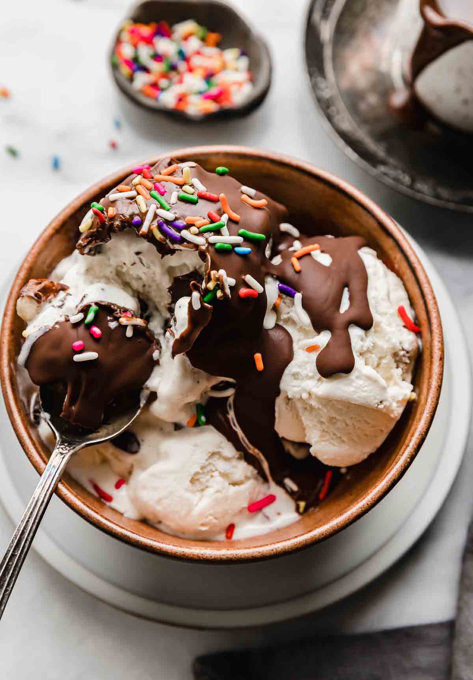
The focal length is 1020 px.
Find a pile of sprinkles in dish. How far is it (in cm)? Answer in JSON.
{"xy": [183, 66], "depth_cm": 36.9}
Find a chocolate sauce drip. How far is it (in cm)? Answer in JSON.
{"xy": [330, 294], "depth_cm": 27.7}
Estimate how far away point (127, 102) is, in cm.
36.7
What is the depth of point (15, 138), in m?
0.362
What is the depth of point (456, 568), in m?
0.326
